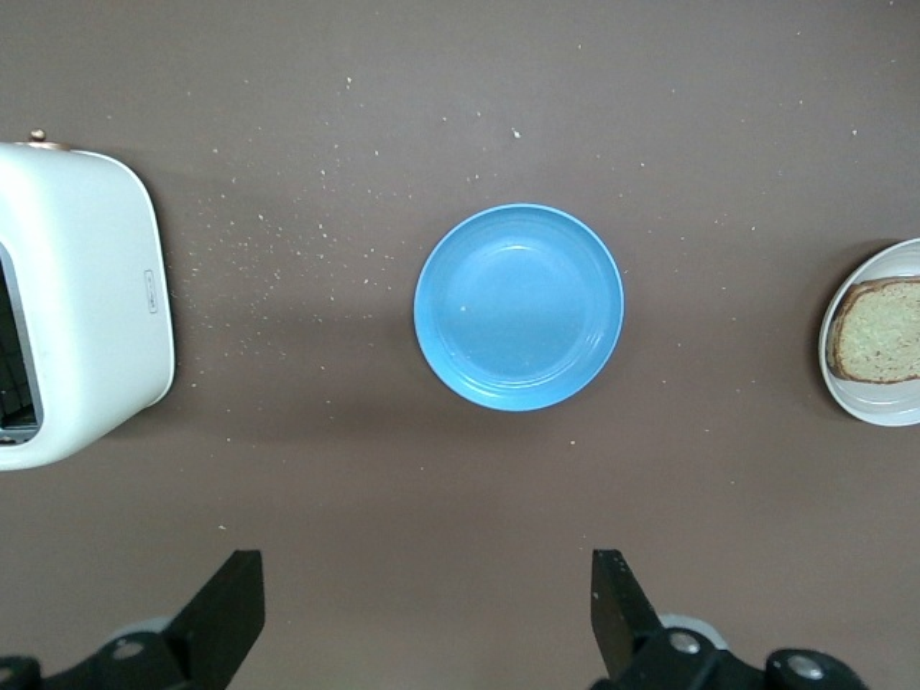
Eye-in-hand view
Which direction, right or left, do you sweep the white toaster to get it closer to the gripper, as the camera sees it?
right
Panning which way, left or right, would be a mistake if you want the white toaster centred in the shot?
right
